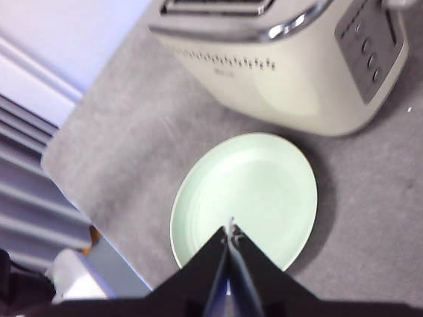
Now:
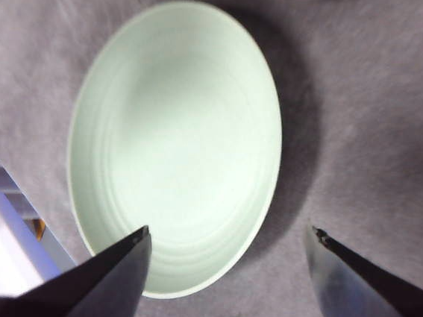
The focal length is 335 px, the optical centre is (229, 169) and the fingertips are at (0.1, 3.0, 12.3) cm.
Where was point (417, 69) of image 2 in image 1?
[384, 172]
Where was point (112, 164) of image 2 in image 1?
[198, 222]
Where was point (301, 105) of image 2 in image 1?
[325, 188]
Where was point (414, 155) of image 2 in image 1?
[384, 211]
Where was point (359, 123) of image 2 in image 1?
[356, 196]
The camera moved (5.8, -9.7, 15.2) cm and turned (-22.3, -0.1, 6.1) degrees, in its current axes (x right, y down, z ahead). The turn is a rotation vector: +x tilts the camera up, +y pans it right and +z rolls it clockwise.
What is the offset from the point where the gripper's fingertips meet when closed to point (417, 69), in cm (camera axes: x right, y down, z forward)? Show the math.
In image 1: (384, 172)
Lens distortion: small
With the camera's turn undone = (384, 172) rotated by (22.3, 0.1, -6.1) degrees = (390, 16)
Parallax in y = 16 - 69 = -53 px
Pixels from centre = 16 - 169 = -153 px
Depth = (focal length * move down - pixels from centre * move ahead) / parallax = (335 * (-9.7) - (-153) * 15.2) / (-53) = (-3249.5 - (-2325.6)) / (-53) = -923.9 / (-53) = 17.4 cm
Right of the camera = (x - centre x) * depth / focal length = (417 - 229) * 17.4 / 335 = 9.8 cm
Down from the camera = (y - centre y) * depth / focal length = (69 - 169) * 17.4 / 335 = -5.2 cm
Offset = (right, down, depth) - fingertips = (9.8, -5.2, 17.4) - (0.1, 3.0, 12.3) = (9.7, -8.2, 5.1) cm
Would closing now pinch that exact spot? no
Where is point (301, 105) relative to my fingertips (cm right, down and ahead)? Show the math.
In image 1: (325, 188)
Lens distortion: small
With the camera's turn undone = (325, 188) rotated by (22.3, 0.1, -6.1) degrees = (326, 42)
Parallax in y = 42 - 105 = -63 px
Pixels from centre = 42 - 169 = -127 px
Depth = (focal length * move down - pixels from centre * move ahead) / parallax = (335 * (-9.7) - (-127) * 15.2) / (-63) = (-3249.5 - (-1930.4)) / (-63) = -1319.1 / (-63) = 20.9 cm
Right of the camera = (x - centre x) * depth / focal length = (301 - 229) * 20.9 / 335 = 4.5 cm
Down from the camera = (y - centre y) * depth / focal length = (105 - 169) * 20.9 / 335 = -4.0 cm
Offset = (right, down, depth) - fingertips = (4.5, -4.0, 20.9) - (0.1, 3.0, 12.3) = (4.4, -7.0, 8.6) cm
Would closing now pinch that exact spot? no
